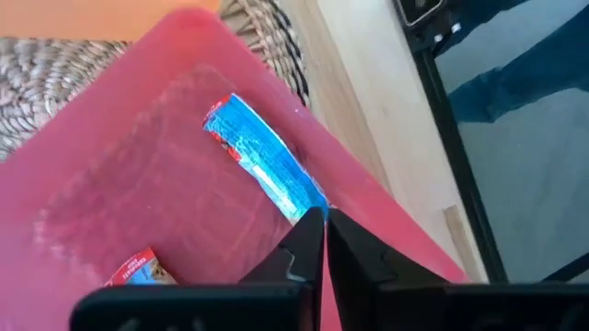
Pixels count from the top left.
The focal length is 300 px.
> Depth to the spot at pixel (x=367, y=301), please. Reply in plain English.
It's 6.1 cm away.
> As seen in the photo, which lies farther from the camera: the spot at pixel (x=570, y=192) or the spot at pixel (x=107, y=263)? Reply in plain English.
The farther one is the spot at pixel (x=570, y=192).
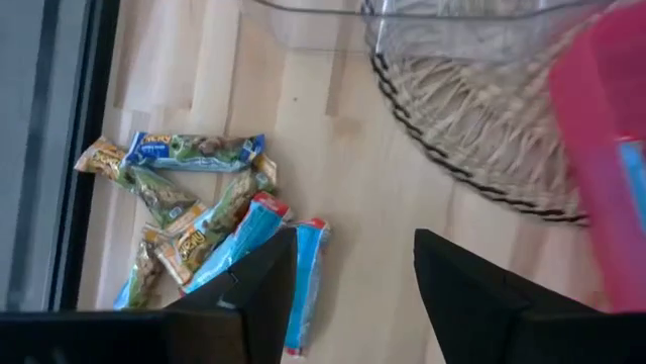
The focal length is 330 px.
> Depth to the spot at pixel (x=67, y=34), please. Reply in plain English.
It's 32.8 cm away.
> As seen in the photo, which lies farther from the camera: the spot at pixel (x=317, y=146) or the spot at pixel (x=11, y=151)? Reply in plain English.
The farther one is the spot at pixel (x=11, y=151).
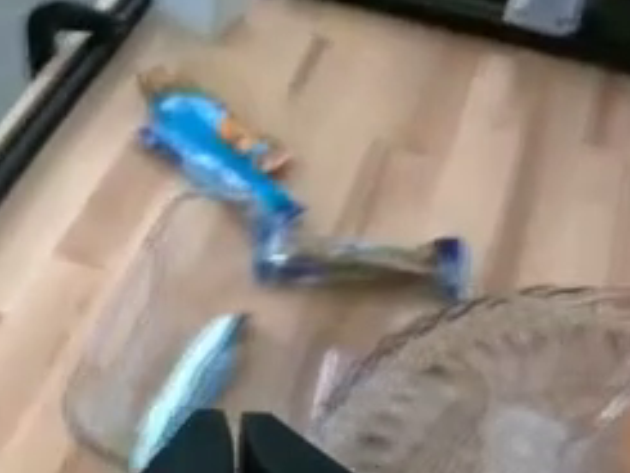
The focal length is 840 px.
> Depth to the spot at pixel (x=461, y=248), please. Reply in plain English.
It's 55.2 cm away.
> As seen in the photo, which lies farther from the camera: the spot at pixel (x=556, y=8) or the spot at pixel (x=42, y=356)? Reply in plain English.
The farther one is the spot at pixel (x=556, y=8).
